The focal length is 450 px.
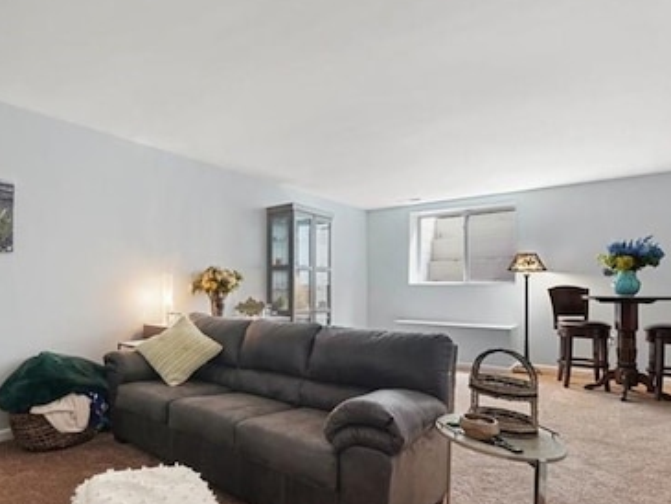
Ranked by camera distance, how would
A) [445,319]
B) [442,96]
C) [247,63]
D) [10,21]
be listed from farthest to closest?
1. [445,319]
2. [442,96]
3. [247,63]
4. [10,21]

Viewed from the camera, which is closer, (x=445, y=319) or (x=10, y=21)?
(x=10, y=21)

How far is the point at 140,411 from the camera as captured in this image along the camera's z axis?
2718 mm

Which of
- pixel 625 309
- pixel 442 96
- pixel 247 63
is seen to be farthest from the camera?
pixel 625 309

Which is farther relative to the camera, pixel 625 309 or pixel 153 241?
pixel 625 309

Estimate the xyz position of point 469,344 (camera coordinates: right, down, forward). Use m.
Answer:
(1.80, 1.33, 6.70)

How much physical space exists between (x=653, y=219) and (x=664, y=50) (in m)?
3.55

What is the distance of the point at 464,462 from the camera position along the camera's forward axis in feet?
9.92

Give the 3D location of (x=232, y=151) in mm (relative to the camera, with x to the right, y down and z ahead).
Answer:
(-1025, -953, 4265)

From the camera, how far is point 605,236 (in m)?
6.04

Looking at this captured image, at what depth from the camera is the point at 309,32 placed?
7.81ft

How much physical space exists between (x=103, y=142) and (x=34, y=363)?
1.88 metres

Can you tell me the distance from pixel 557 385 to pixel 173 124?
4939 millimetres

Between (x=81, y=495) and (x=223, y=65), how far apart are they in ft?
7.62

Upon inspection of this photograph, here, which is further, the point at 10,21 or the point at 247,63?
the point at 247,63

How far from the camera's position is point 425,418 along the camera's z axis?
2.05 m

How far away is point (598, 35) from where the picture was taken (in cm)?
263

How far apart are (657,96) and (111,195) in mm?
4072

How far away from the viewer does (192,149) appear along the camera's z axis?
414cm

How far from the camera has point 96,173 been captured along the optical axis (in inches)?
138

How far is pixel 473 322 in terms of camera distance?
266 inches

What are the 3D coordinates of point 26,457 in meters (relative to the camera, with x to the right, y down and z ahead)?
(-2.00, 1.33, 2.54)

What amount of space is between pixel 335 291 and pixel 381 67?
14.1 ft
